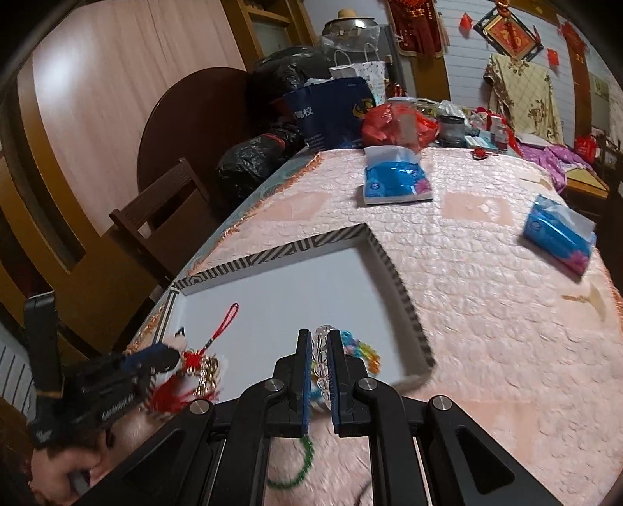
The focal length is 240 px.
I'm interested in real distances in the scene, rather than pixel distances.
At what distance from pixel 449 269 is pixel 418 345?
0.133 m

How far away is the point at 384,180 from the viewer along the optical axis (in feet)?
1.338

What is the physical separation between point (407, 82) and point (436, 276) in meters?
2.551

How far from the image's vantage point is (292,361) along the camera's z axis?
0.092m

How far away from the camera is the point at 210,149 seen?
0.966 metres

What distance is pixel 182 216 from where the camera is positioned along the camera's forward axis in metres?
0.772

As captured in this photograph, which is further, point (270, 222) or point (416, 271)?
point (270, 222)

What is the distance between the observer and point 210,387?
0.809 feet

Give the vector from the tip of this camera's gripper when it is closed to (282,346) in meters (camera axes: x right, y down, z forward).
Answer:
(-0.037, 0.045, 0.140)

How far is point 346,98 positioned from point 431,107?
0.353 meters

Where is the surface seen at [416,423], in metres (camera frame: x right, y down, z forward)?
(0.032, 0.046, 0.059)

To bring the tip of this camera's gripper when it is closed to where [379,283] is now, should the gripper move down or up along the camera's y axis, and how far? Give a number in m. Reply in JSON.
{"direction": "up", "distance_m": 0.027}

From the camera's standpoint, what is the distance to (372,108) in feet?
1.904

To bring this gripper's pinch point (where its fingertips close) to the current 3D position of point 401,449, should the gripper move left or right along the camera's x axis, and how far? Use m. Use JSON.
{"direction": "right", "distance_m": 0.021}

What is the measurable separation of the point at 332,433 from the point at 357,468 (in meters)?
0.042

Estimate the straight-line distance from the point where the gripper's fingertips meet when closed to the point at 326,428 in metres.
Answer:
0.123

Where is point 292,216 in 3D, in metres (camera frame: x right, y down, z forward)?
(-0.042, -0.121, 0.474)

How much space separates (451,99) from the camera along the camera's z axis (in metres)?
1.705

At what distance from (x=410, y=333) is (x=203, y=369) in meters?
0.246

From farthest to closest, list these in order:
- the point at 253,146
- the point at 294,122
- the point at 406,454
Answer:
the point at 294,122 → the point at 253,146 → the point at 406,454

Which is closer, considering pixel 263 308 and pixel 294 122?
pixel 263 308

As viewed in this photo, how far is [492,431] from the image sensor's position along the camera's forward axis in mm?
136

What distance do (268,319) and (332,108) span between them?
28.57 inches

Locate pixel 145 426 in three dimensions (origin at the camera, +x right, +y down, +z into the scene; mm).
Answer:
(-226, 203, 216)

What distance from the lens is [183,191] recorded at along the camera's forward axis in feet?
2.645

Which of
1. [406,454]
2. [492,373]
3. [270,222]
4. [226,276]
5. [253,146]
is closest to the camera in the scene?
[406,454]

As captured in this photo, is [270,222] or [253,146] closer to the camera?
[270,222]
